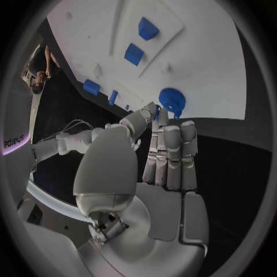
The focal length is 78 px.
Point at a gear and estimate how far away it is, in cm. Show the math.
Pixel: (171, 101)
Endpoints: (161, 89), (183, 110)
Span in the image = √((183 - 161)² + (110 - 89)²) = 30 px
Actual span ≈ 6.0 cm
Depth = focal length · actual span / span in the image = 78 · 6.0 / 30 = 15.6 cm
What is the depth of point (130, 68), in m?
0.13
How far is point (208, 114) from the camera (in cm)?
13.6
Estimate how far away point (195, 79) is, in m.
0.09
